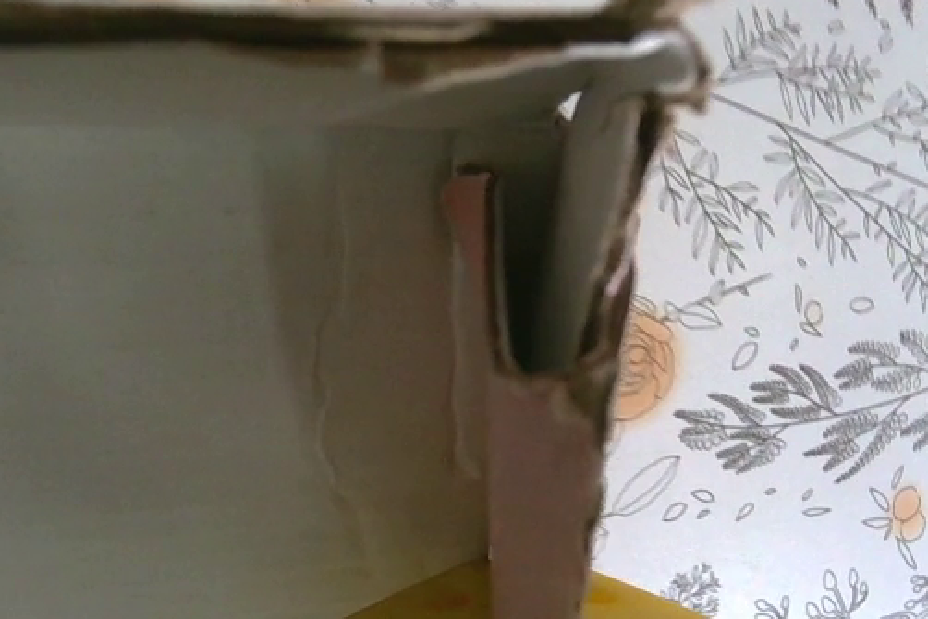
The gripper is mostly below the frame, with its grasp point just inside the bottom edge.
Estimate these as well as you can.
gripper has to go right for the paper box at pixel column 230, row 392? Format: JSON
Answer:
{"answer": false}
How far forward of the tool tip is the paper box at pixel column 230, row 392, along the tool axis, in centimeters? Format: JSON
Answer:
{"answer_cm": 4.9}
